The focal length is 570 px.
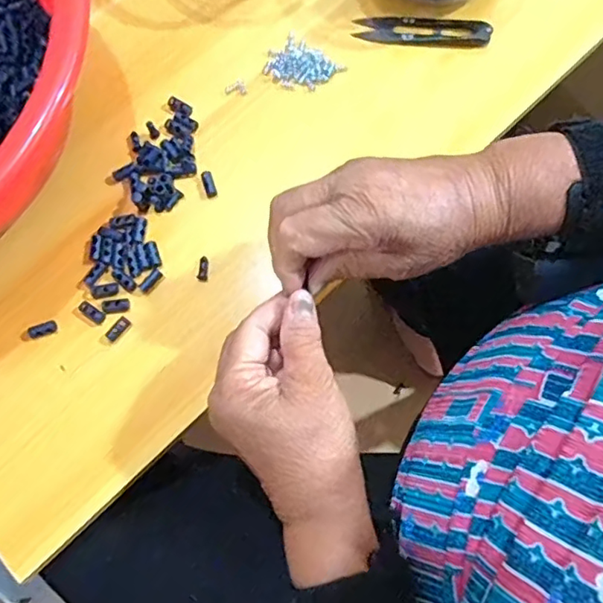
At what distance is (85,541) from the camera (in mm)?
405

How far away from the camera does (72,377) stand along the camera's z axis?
1.273 ft

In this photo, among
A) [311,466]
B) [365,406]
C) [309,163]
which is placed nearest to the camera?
[311,466]

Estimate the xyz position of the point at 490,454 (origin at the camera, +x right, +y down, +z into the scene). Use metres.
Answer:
(0.089, 0.072, 0.265)

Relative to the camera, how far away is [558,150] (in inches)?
11.78

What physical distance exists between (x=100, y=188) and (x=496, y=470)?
0.330m

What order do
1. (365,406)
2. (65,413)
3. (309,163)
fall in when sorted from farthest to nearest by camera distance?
1. (365,406)
2. (309,163)
3. (65,413)

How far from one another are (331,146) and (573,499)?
0.302 m

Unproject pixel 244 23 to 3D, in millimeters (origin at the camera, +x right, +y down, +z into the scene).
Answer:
(-46, -223, 455)

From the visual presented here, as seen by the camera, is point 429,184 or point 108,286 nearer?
point 429,184

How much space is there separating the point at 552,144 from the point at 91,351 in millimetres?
316

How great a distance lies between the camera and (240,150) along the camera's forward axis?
42.0 centimetres

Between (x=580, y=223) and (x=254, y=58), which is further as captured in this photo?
(x=254, y=58)

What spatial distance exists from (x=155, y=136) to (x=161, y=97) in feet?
0.113

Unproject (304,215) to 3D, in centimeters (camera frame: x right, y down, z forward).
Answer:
(0.1, -4.5, 29.4)

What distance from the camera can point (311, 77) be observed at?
430 mm

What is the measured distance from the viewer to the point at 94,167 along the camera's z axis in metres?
0.424

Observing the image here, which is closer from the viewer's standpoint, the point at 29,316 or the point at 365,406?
the point at 29,316

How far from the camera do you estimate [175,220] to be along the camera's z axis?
0.410 m

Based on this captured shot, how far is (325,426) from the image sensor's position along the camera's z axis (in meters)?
0.286

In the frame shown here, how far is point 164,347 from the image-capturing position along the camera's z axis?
39.3 centimetres

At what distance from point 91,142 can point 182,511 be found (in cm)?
28.9

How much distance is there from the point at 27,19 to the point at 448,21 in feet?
1.037
